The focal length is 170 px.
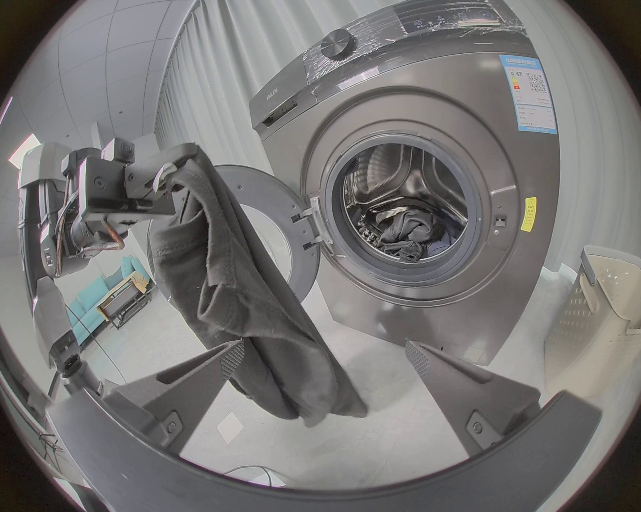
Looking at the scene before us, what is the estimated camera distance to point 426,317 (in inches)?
15.45

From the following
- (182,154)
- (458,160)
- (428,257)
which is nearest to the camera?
(182,154)

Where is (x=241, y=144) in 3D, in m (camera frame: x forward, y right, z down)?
(1.129, -0.620, -0.863)

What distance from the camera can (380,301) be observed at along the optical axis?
471 millimetres

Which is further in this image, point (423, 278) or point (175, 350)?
point (175, 350)

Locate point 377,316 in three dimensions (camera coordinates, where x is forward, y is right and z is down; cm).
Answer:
(51.4, 17.8, 19.3)

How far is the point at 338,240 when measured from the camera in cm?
44.7

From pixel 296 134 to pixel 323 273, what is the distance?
40.3 cm

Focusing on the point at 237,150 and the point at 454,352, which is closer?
the point at 454,352

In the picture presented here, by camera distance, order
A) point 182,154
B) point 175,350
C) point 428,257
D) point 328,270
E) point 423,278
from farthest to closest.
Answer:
point 175,350 → point 328,270 → point 428,257 → point 423,278 → point 182,154

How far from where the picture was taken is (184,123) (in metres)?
1.403

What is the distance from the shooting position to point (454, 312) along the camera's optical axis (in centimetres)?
33.1

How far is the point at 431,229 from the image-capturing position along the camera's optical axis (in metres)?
0.398

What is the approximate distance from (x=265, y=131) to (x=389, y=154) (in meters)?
0.389

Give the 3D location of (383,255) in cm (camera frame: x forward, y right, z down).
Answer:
(47.1, 17.5, 0.0)

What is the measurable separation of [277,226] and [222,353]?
352 mm

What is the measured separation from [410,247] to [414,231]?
0.156 feet

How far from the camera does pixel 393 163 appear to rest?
50.7cm

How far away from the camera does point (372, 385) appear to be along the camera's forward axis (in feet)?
1.501

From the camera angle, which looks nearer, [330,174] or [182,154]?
[182,154]

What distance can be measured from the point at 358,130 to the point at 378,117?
0.150ft

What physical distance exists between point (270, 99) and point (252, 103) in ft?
0.266

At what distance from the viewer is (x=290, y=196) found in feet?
1.269
